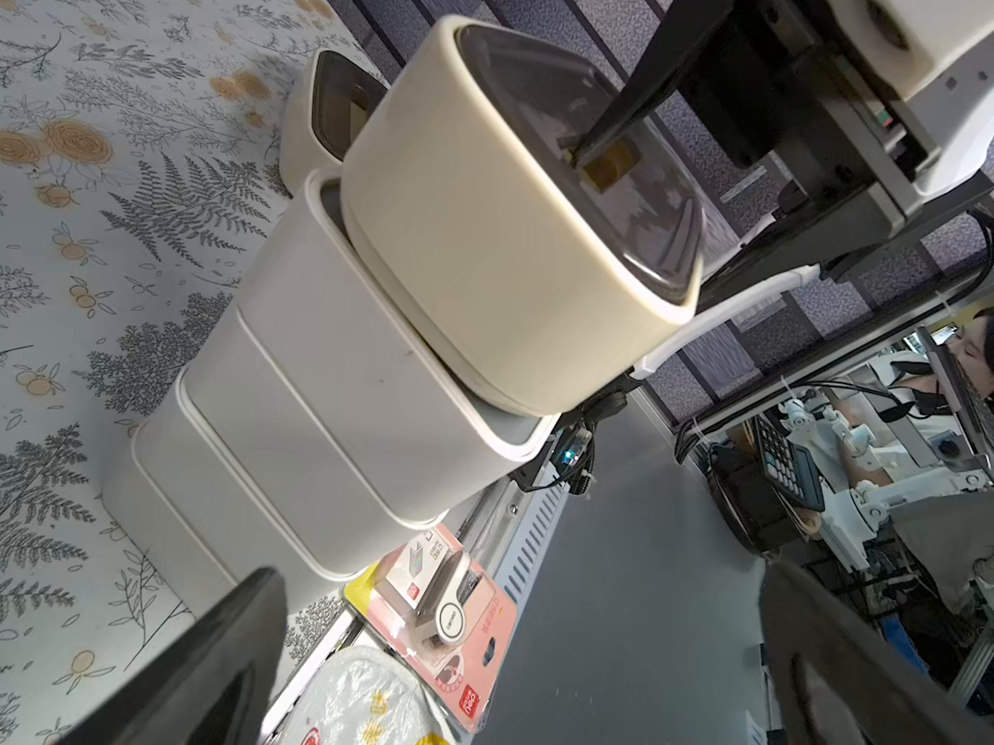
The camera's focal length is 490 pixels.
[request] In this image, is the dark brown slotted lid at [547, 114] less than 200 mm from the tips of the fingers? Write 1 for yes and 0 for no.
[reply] 1
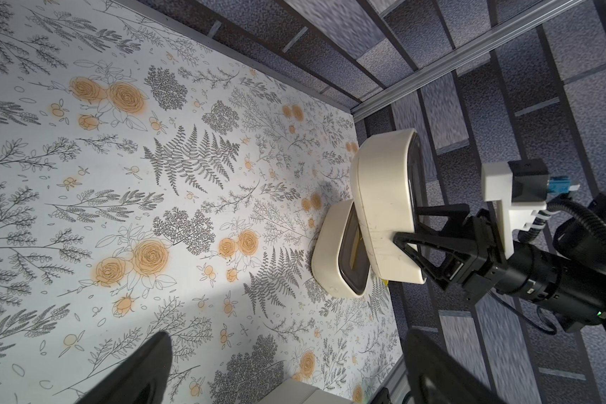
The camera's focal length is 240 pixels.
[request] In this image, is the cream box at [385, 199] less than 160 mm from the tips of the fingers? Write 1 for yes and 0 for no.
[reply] 0
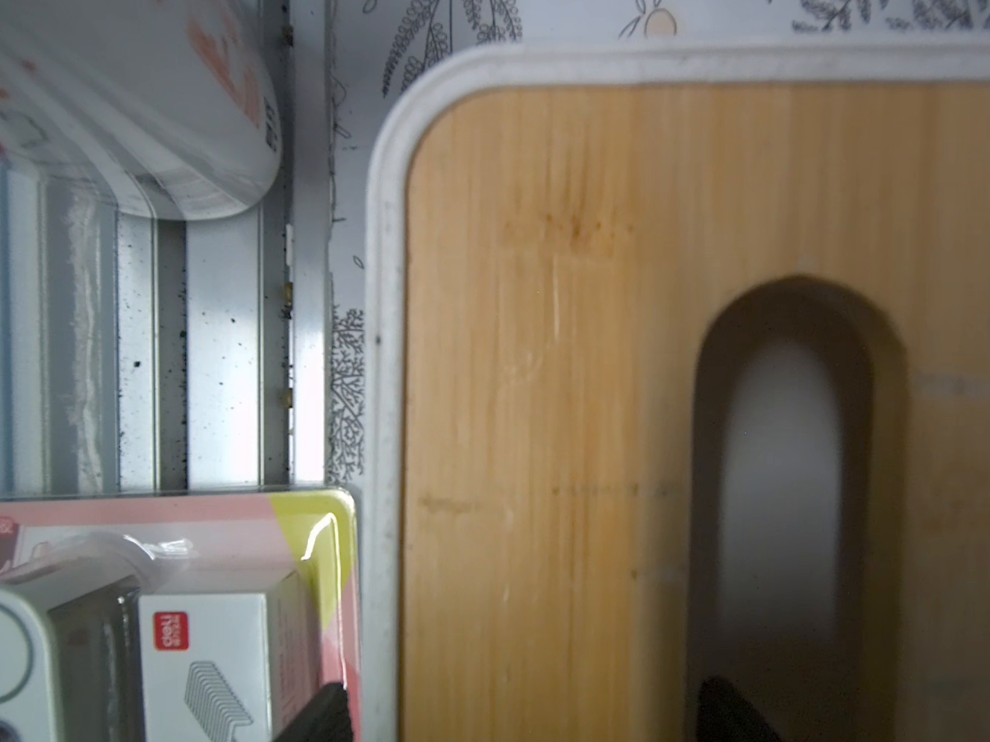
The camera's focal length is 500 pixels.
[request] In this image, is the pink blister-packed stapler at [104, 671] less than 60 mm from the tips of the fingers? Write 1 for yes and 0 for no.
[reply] 0
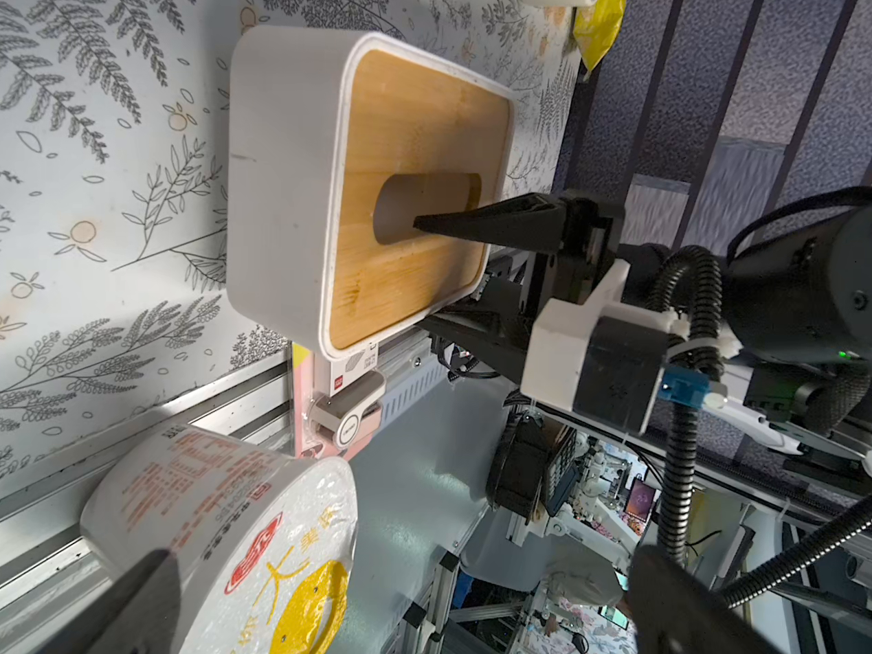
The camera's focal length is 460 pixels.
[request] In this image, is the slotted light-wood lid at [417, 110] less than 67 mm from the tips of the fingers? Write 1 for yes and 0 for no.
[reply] 0
